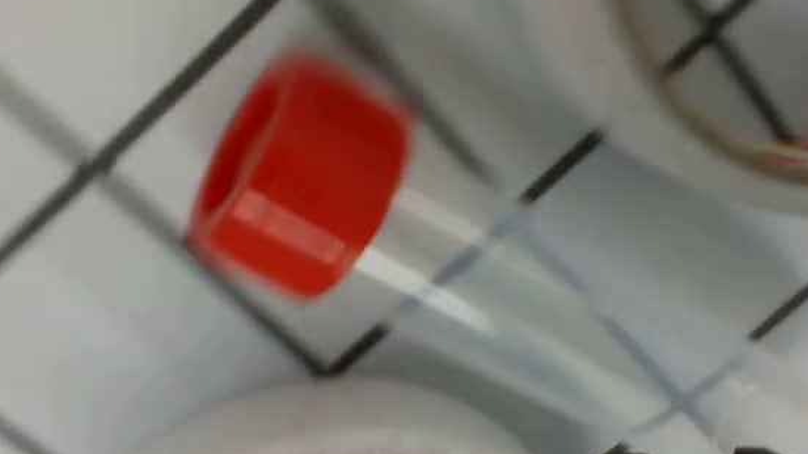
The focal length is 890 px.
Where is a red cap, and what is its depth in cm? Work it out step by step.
Location: (301, 180)
Edge pixels: (257, 274), (351, 76)
Size in pixels = sqrt((351 - 257)^2 + (274 - 76)^2) = 219 px
Real size: about 2.6 cm
Depth = focal length * real size / size in pixels = 890 * 2.6 / 219 = 10.6 cm
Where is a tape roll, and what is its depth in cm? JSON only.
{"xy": [285, 438], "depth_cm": 12.1}
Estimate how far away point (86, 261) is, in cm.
12.4
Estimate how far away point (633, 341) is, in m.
0.147
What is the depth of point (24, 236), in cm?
12.1
